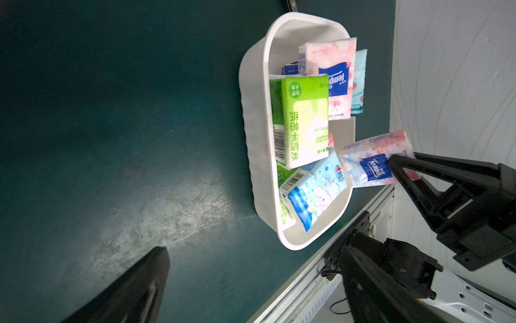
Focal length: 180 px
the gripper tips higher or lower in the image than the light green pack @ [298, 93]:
lower
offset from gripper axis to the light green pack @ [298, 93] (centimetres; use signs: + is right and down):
(3.5, -6.4)
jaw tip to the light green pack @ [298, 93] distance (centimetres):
12.0
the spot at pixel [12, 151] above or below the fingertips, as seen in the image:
above
